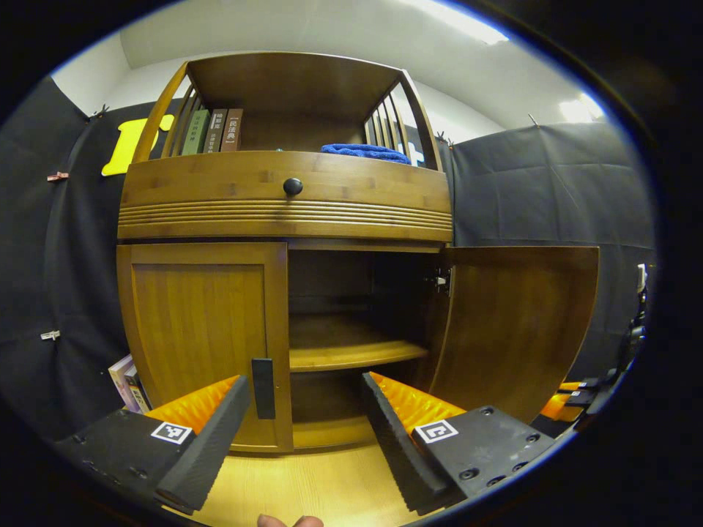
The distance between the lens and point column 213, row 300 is 29.2 centimeters.
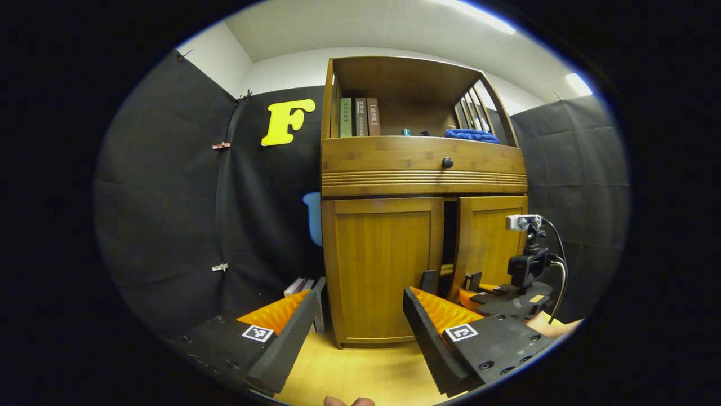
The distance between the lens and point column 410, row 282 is 40.0 centimeters.
